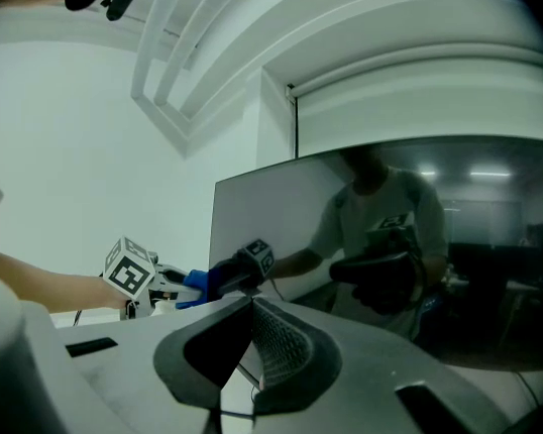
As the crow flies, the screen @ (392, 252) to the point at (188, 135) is 136.5 cm.
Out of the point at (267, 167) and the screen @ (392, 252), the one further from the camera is the point at (267, 167).
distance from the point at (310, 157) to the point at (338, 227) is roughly 8.4 cm
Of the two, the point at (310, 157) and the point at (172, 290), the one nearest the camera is the point at (310, 157).
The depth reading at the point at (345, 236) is 13.6 cm.
